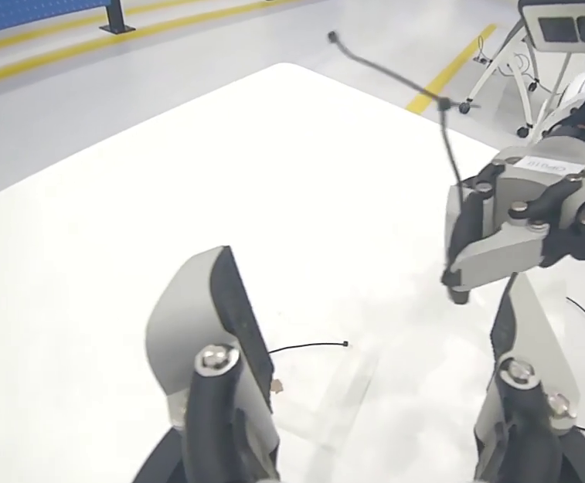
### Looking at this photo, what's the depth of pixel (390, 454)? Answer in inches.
10.2

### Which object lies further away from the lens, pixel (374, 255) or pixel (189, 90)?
pixel (189, 90)

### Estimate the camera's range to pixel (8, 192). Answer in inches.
16.4

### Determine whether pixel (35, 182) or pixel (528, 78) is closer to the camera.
pixel (35, 182)

